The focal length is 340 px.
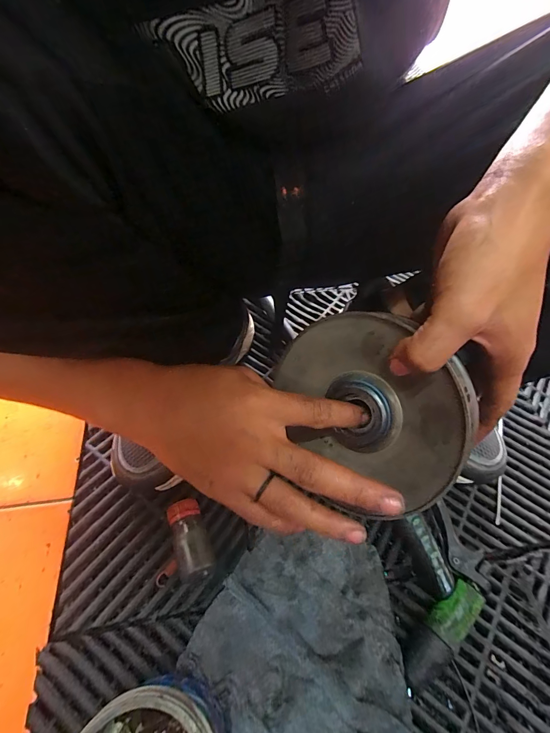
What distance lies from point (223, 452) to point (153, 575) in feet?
0.733

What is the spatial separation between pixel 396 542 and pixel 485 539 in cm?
10.2

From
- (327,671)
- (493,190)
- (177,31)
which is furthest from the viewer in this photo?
(327,671)

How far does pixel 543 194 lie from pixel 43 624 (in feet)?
1.595

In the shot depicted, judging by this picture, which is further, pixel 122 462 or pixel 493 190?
pixel 122 462

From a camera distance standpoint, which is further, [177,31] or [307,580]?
[307,580]

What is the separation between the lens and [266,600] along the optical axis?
317mm

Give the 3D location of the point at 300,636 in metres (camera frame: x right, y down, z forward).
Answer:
(0.022, 0.239, 0.305)

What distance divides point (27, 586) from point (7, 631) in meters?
0.034

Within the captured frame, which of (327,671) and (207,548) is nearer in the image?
(327,671)

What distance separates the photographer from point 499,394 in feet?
0.700

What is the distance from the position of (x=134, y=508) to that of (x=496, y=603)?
0.383 meters

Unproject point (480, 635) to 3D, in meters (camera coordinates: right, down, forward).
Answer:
(0.198, 0.259, 0.331)

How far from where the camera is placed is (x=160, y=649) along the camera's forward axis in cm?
31.1

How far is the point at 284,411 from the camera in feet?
0.697

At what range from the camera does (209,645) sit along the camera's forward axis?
0.305 metres

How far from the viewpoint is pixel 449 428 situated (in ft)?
0.645

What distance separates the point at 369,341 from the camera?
0.231m

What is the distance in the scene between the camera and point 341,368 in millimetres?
251

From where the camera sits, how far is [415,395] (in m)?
0.215

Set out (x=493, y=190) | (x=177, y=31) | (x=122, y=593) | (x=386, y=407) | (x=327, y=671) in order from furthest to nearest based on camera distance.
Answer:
(x=122, y=593) → (x=327, y=671) → (x=386, y=407) → (x=493, y=190) → (x=177, y=31)

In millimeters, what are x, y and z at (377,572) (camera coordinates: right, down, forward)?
(102, 205, 342)

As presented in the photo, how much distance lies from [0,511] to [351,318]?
1.335 feet
